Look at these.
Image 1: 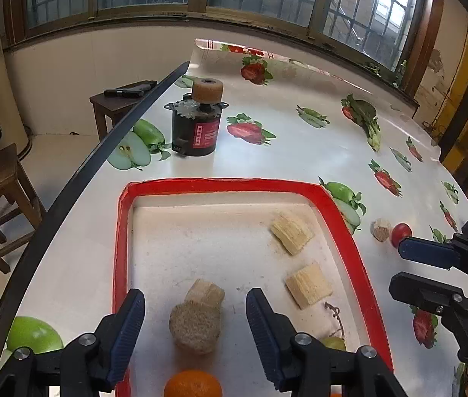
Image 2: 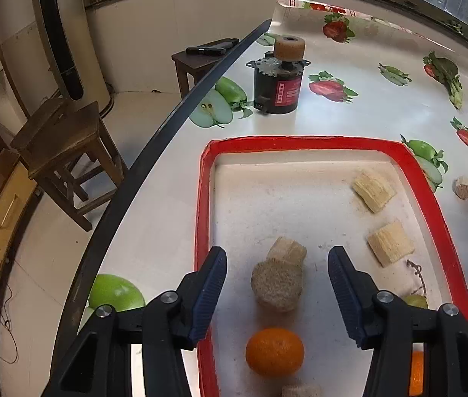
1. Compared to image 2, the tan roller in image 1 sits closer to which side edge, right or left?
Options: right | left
left
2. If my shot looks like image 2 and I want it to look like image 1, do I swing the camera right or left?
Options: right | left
right
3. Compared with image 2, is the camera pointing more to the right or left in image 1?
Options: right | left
right
